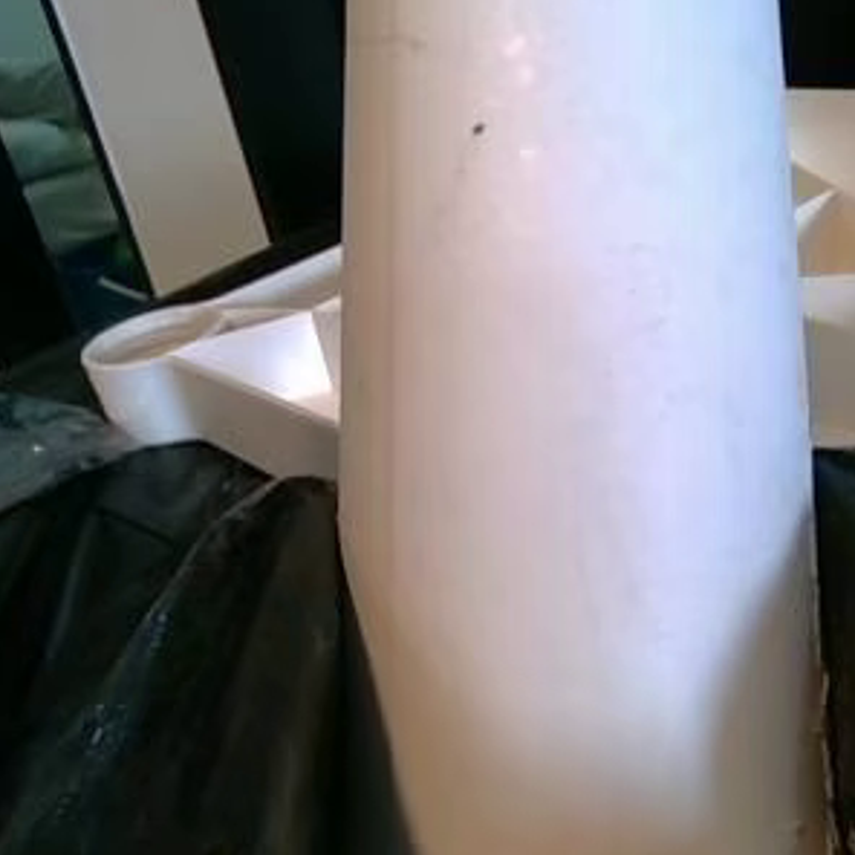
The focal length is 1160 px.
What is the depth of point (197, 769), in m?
0.062
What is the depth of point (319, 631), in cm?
7.3
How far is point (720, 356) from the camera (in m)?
0.074
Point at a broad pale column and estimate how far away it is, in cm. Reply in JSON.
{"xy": [579, 544], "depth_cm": 7.1}
